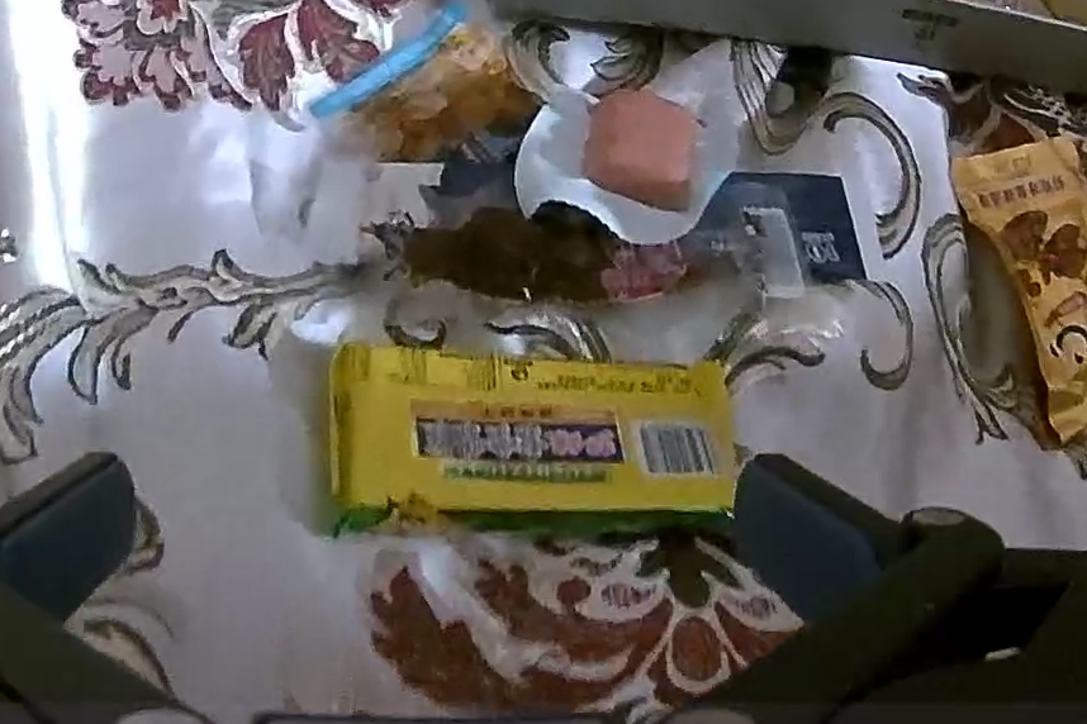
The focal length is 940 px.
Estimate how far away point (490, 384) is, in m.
0.24
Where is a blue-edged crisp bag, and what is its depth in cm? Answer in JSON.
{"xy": [430, 84], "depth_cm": 33.4}
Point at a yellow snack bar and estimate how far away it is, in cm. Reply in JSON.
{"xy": [531, 442], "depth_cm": 22.6}
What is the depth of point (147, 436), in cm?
21.8
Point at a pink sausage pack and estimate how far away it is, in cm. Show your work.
Pixel: (639, 144)
Edge pixels: (587, 127), (696, 164)
Size in pixels = √((696 - 587)² + (164 - 127)²) = 115 px
Actual size ≈ 3.5 cm
Depth = focal length × actual size / size in pixels = 940 × 3.5 / 115 = 28.6 cm
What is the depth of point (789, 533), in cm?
11.4
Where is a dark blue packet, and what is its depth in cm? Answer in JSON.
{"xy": [810, 229], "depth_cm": 26.8}
